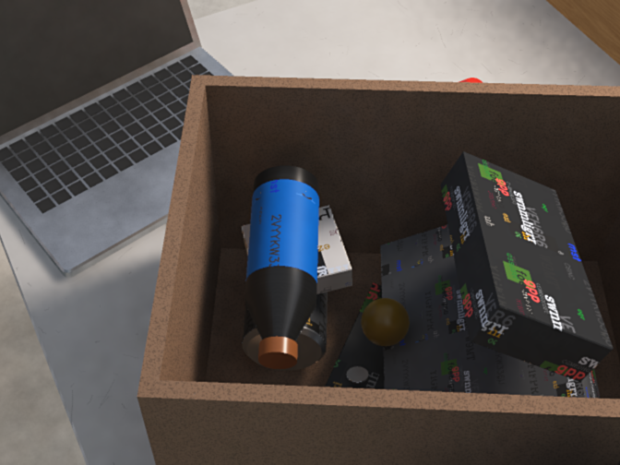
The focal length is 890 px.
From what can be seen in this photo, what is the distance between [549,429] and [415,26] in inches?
27.09

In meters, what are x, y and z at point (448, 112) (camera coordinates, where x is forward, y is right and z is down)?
(0.741, 0.115, -0.100)

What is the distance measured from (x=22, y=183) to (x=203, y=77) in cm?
30.5

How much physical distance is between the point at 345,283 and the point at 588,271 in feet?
0.883

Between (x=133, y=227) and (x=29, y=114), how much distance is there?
0.655ft

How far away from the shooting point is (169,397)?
1.784 ft

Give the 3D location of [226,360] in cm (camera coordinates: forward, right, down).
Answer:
(81.1, -7.7, 11.7)

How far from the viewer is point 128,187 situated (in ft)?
3.054

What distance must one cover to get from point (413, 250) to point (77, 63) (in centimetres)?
45.5

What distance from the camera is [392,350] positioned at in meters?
0.743

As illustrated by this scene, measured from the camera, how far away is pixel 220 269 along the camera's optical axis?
2.874 ft

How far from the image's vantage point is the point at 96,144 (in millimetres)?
969

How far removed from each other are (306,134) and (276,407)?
29.2cm

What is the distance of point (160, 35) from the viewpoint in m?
1.042

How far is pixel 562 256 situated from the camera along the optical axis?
0.651 m

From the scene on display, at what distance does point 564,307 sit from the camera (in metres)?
0.598

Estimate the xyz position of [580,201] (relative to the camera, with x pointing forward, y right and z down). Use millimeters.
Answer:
(823, 249, -28)

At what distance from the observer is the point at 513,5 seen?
115.8 centimetres
